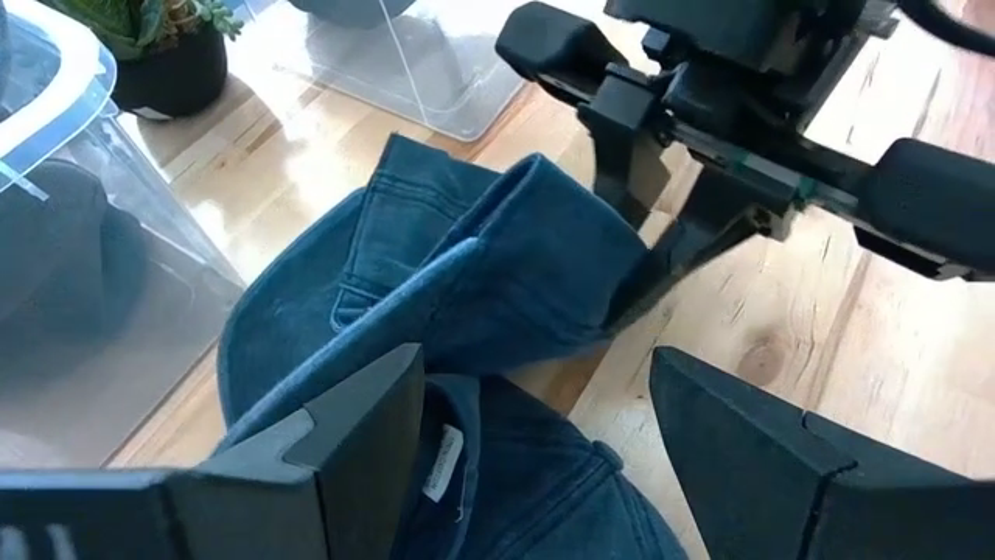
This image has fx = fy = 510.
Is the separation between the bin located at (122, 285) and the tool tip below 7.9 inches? no
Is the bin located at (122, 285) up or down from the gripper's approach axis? down
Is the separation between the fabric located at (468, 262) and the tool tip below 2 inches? no
